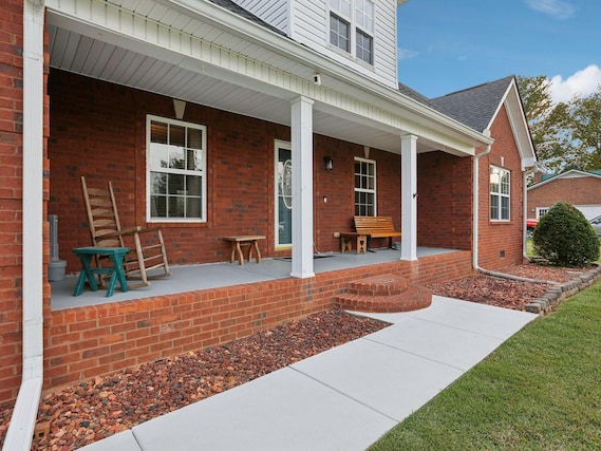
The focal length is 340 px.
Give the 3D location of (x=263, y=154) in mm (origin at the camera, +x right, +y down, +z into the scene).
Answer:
(-670, -1277, 6055)

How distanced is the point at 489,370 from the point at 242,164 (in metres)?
4.51

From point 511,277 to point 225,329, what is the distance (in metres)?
6.46

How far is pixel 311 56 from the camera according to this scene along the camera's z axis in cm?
376

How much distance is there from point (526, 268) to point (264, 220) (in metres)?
7.26

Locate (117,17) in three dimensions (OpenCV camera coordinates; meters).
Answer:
(-1.49, -1.69, 2.72)

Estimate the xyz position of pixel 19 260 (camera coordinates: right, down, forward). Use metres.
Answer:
(-1.89, 0.24, 2.25)

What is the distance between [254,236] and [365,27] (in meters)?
4.53

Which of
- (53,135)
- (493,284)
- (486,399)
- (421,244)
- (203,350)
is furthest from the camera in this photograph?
(421,244)

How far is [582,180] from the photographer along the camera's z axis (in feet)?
76.5

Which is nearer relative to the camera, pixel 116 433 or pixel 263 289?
pixel 116 433

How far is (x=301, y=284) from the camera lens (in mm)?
4086

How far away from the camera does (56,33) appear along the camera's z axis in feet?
10.3

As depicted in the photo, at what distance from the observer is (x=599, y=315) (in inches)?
181

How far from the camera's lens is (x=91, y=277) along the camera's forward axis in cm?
326

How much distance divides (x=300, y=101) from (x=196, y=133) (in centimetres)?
198

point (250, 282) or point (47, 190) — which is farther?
point (250, 282)

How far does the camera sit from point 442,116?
6.03m

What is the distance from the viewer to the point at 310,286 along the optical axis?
4.18 m

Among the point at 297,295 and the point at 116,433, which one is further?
the point at 297,295

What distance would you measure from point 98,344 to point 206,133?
3595 mm

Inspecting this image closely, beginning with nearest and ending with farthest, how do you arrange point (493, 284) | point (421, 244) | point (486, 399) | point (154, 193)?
point (486, 399) < point (154, 193) < point (493, 284) < point (421, 244)

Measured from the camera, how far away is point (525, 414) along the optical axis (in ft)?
7.25
